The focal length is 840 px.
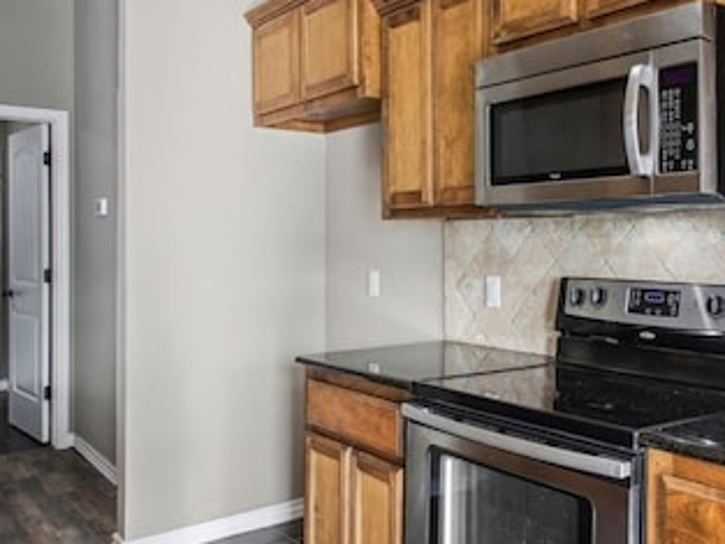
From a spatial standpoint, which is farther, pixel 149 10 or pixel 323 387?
pixel 149 10

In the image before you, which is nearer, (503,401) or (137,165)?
(503,401)

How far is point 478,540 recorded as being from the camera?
2.18 metres

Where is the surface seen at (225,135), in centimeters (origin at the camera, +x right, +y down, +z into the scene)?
(-60, -62, 388)

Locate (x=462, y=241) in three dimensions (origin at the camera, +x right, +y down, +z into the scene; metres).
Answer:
(0.38, -0.11, 3.14)

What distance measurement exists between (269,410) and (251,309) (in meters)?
0.50

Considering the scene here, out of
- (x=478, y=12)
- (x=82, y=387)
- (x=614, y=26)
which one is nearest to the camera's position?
(x=614, y=26)

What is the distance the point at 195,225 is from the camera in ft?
12.5

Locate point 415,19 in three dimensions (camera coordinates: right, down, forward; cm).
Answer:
(18, -87, 282)

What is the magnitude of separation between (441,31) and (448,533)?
1561 millimetres

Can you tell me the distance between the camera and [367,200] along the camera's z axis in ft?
12.3

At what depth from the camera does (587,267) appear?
8.49 feet

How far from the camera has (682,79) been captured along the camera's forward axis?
180 cm

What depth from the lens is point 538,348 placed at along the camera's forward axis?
280cm

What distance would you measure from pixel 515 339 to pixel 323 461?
76 centimetres

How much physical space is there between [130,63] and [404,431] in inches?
82.3

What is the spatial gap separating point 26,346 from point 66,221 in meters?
1.02

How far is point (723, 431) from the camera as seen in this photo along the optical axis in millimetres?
1666

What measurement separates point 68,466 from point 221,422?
174 centimetres

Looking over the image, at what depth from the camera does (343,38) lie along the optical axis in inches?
126

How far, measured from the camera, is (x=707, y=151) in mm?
1772

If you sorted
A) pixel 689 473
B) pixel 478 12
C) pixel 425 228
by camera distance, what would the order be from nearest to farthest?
pixel 689 473 < pixel 478 12 < pixel 425 228
